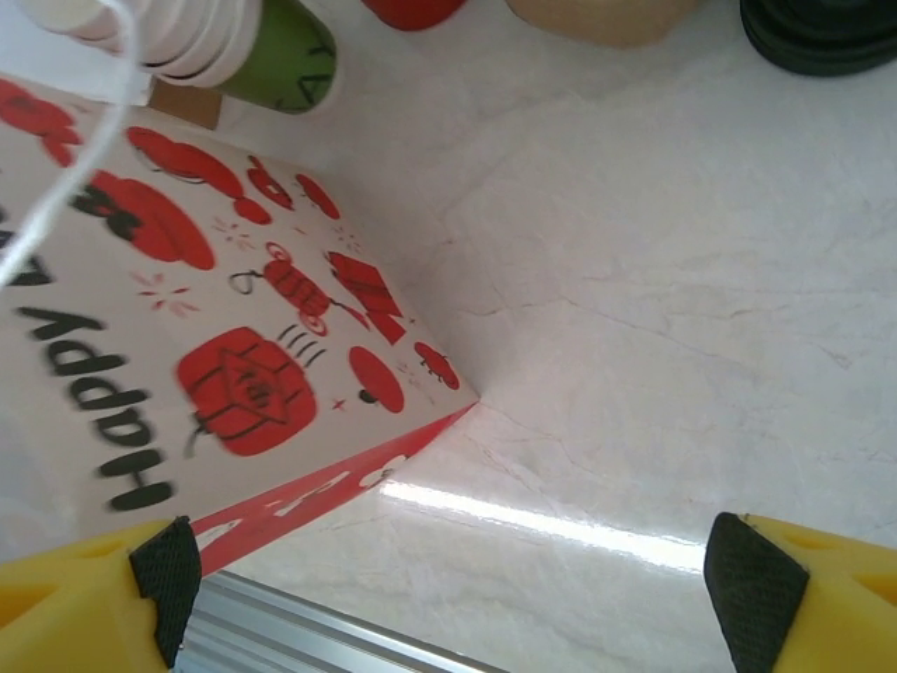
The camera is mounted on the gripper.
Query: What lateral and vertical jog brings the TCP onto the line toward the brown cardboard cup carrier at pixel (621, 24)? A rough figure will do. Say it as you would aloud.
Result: three inches to the right, then four inches up
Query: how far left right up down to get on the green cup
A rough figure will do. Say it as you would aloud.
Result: four inches to the left, then three inches up
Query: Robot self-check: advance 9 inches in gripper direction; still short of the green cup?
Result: yep
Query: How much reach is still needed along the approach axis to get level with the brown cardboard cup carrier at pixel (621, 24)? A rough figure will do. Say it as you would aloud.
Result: eight inches
